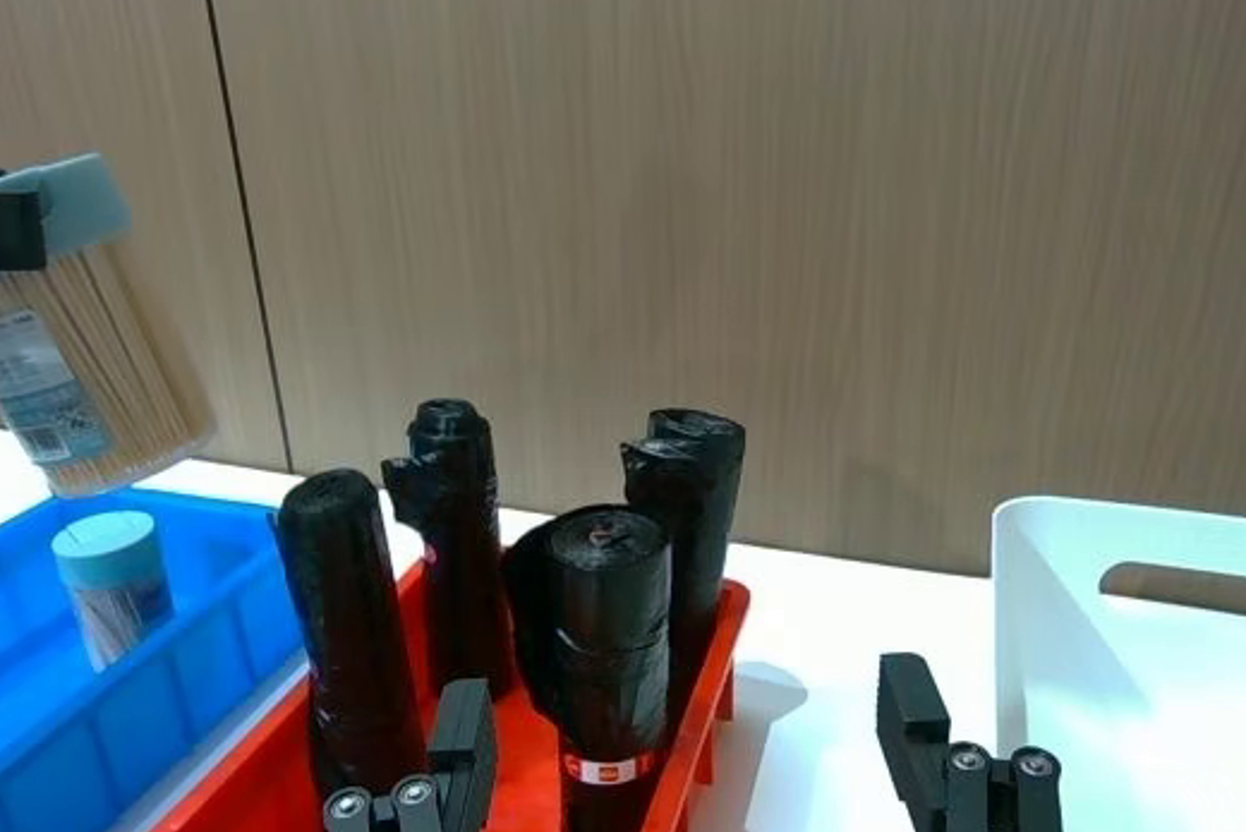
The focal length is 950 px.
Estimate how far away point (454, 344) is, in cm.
67.4
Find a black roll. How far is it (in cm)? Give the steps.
Location: (363, 715)
Edges: (304, 640), (401, 625)
Size in pixels = sqrt((401 - 304)^2 + (640 - 625)^2) = 98 px
True size: about 3.8 cm
Distance from the camera = focal length * true size / size in pixels = 950 * 3.8 / 98 = 36.8 cm
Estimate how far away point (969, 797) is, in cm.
13.0
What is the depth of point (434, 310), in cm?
66.9
